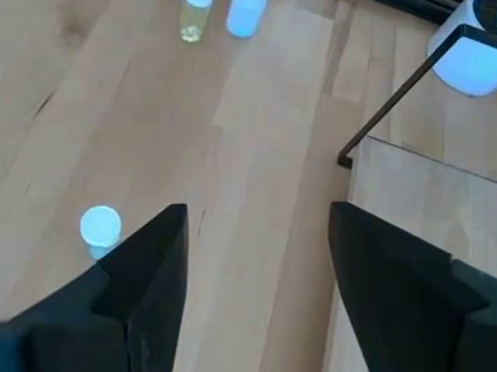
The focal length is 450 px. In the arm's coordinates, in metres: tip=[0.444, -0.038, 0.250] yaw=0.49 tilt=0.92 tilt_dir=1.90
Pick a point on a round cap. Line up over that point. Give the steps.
Round cap: at (102, 221)
Spot straight below the gripper: (165, 353)
Error right in the picture ≈ -0.053 m
Error up in the picture ≈ 0.073 m
Picture right, in the arm's axes = (cos(yaw), sin(yaw)) = (cos(0.49), sin(0.49)) = (0.882, 0.471)
Picture up, in the arm's axes = (-sin(yaw), cos(yaw)) = (-0.471, 0.882)
Move = error right × picture right + error up × picture up = -0.053 × (0.882, 0.471) + 0.073 × (-0.471, 0.882) = (-0.081, 0.039) m
Target = tip + move = (0.444, -0.038) + (-0.081, 0.039) = (0.363, 0.001) m
Length of the move = √((-0.081)² + 0.039²) = 0.090 m
Lined up already (within 0.02 m)? 0.090 ≥ 0.02, so no
